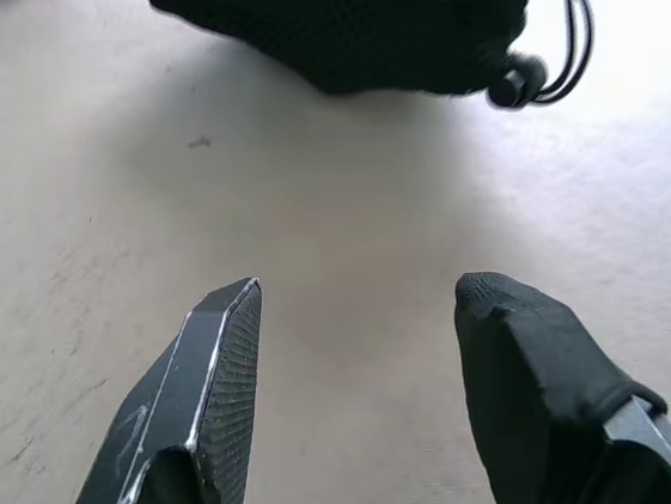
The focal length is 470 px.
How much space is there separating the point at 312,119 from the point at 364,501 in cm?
14.1

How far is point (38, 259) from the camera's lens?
16.3cm

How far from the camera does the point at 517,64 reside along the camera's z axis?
0.561 feet

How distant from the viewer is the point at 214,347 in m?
0.069

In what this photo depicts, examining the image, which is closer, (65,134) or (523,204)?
(523,204)

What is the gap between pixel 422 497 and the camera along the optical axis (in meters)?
0.107

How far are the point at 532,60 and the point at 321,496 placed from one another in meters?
0.157

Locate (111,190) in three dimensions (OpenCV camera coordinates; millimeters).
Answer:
(-87, -24, 179)

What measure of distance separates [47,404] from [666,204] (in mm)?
200

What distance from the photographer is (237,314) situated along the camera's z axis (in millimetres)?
80

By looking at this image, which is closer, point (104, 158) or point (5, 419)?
point (5, 419)

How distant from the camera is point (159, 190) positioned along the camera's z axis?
0.178m

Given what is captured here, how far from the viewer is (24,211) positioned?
0.176 meters

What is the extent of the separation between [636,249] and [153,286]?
5.95 inches

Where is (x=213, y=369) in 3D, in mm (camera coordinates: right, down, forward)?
(-17, 16, 66)

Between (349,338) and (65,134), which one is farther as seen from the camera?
(65,134)

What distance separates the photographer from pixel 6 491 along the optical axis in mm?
118

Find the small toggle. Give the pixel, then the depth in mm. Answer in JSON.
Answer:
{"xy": [508, 80], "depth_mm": 171}
